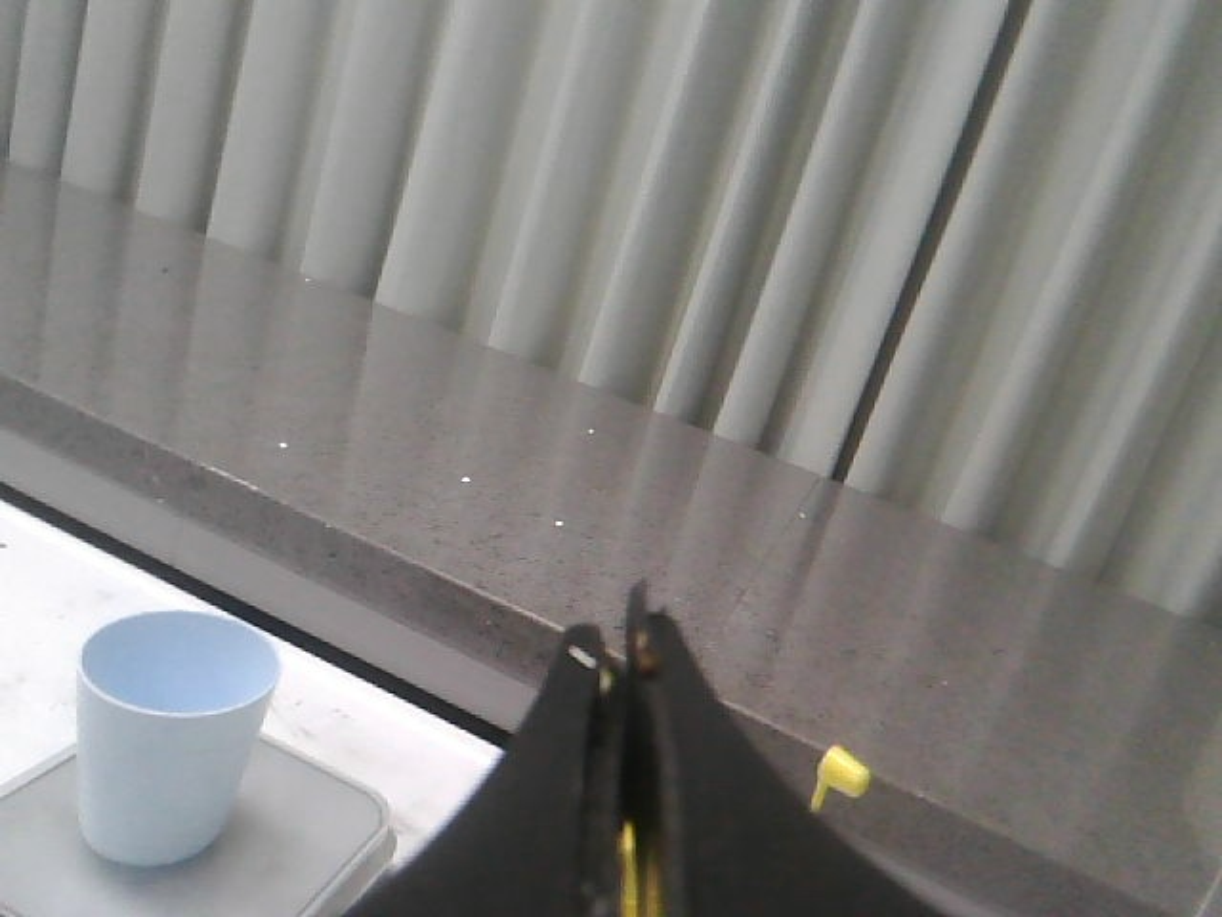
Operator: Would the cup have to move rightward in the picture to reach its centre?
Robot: yes
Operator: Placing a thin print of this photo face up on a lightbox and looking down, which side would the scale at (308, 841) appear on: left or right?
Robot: left
